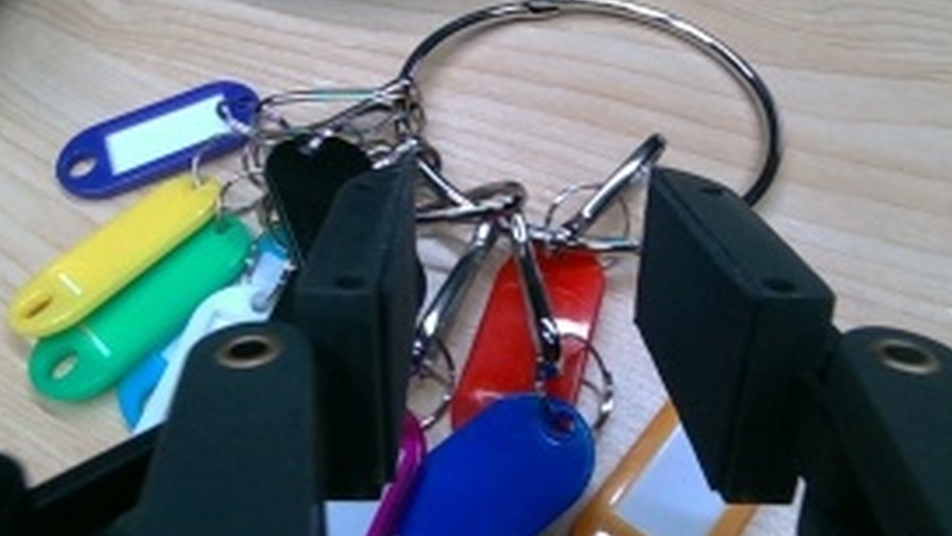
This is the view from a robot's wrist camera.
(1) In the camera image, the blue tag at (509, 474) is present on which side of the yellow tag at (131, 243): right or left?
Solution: right
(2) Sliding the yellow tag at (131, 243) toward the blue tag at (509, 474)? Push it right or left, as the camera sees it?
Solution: right
